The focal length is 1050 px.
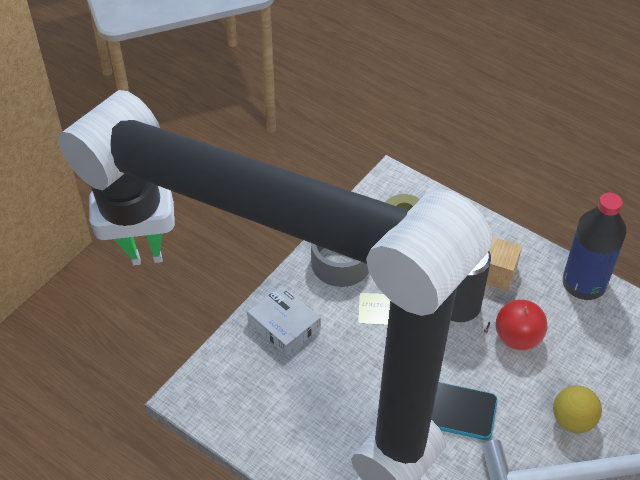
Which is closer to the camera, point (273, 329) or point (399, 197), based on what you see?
point (273, 329)

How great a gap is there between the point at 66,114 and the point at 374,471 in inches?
79.47

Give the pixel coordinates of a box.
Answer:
(284,320)

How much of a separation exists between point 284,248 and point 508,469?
1372 millimetres

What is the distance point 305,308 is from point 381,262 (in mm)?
606

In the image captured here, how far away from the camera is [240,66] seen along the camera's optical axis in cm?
308.8

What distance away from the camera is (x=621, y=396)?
1.449 meters

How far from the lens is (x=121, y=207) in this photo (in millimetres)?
1205

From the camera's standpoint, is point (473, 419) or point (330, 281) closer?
point (473, 419)

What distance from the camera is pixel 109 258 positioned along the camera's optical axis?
2641mm

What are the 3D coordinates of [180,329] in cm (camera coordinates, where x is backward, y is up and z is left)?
(-250.6, -21.3, 33.2)

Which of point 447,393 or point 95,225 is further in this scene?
point 447,393

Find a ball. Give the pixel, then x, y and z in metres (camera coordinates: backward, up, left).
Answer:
[577, 409], at (-1.370, -0.221, -0.335)

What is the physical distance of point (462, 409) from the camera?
1.427 m

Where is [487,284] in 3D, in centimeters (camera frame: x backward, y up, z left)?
(-156.9, -6.6, -25.0)

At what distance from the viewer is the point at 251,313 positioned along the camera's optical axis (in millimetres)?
1503

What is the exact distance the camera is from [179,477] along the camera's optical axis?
2.265m

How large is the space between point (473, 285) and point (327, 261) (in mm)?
220

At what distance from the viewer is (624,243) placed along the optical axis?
8.756 feet
